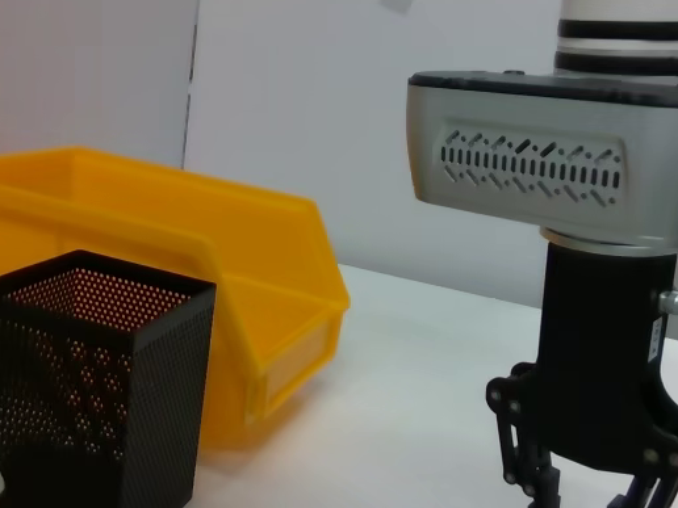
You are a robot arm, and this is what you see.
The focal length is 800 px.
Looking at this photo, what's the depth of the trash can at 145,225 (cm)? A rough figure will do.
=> Approx. 39 cm
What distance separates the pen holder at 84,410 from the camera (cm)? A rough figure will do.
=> Approx. 30 cm
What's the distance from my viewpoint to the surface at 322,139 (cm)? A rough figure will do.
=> Approx. 83 cm
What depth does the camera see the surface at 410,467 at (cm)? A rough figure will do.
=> Approx. 44 cm
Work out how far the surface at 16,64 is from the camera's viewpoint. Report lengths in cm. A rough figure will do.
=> Approx. 57 cm
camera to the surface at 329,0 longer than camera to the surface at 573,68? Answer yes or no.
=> Yes
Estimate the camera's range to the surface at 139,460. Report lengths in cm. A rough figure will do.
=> Approx. 31 cm
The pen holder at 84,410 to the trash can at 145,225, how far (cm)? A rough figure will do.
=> Approx. 12 cm
